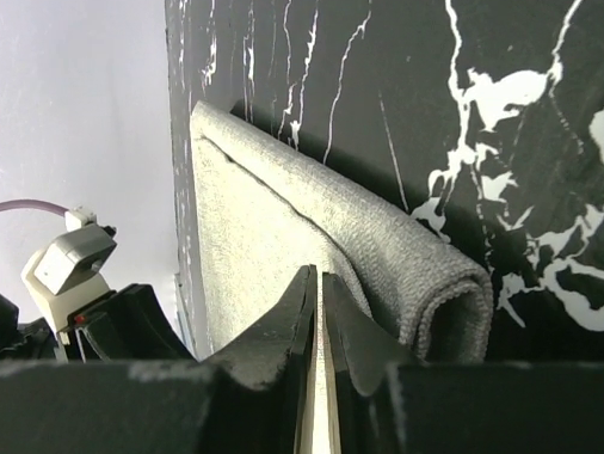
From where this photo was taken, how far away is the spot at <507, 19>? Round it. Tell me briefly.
Close to 3 inches.
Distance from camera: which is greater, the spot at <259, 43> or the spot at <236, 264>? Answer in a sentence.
That's the spot at <236, 264>.
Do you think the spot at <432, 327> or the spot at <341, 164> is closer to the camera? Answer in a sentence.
The spot at <432, 327> is nearer the lens.
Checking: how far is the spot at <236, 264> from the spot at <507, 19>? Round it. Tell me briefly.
~8 inches
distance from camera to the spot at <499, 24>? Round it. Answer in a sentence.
The camera is 3 inches from the spot at <499, 24>.
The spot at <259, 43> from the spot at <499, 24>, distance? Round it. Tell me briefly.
About 6 inches, straight-line.
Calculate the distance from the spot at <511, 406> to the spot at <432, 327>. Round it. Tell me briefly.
~3 inches
